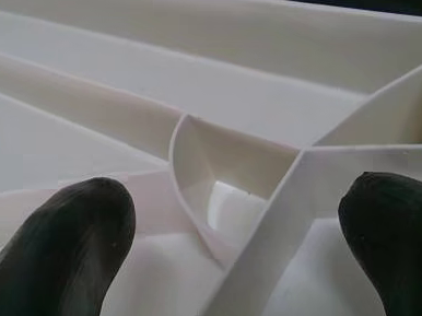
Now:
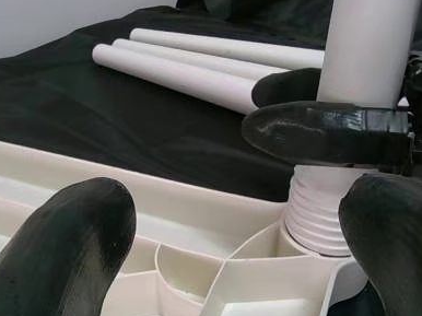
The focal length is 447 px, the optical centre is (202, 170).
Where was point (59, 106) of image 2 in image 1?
out of view
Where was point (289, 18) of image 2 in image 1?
out of view
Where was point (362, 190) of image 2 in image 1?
on the gripper
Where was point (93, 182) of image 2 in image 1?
on the gripper
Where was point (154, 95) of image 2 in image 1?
out of view
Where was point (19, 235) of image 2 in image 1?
on the gripper
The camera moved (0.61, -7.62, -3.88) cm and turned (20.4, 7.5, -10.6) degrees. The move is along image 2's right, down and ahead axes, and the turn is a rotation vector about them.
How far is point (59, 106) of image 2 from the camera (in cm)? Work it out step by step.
In image 1: out of view, so can't triangulate
Depth ≈ 45.9 cm
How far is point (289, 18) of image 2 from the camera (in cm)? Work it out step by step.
In image 1: out of view, so can't triangulate
Depth ≈ 68.4 cm
